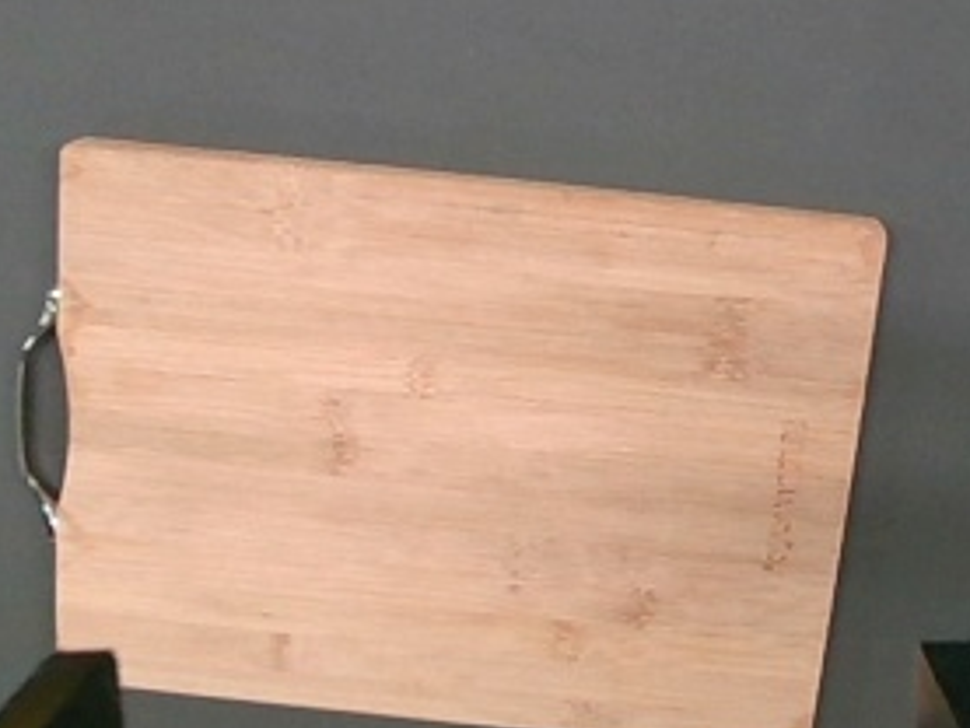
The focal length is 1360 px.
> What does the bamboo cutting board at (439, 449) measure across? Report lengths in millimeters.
323 millimeters
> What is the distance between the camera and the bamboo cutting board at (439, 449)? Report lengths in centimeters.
56.1 centimeters
